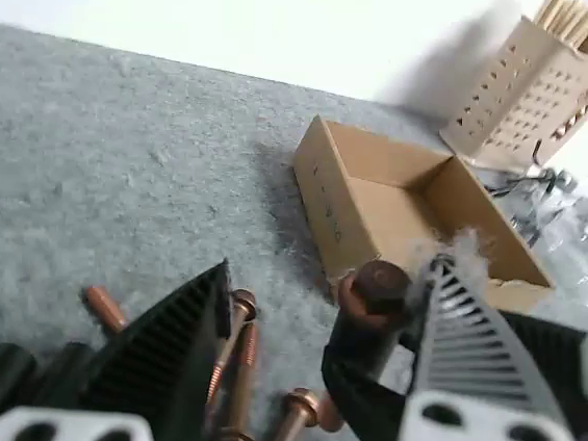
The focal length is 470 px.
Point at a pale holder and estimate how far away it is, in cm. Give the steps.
Location: (535, 80)
Opposite edges: (486, 166), (564, 42)
Size in pixels = sqrt((564 - 486)^2 + (166 - 42)^2) = 146 px
Physical size ≈ 15.7 cm
Depth = focal length * physical size / size in pixels = 470 * 15.7 / 146 = 50.5 cm
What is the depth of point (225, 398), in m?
0.221
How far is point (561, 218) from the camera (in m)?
0.528
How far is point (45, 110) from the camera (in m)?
0.332
